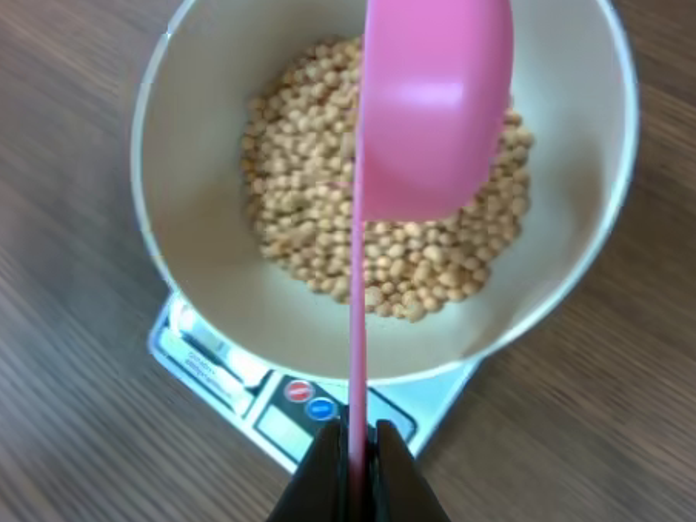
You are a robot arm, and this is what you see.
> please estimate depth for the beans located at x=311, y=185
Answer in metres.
0.214 metres
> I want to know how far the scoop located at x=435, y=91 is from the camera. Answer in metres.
0.109 metres
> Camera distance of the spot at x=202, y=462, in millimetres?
275 millimetres
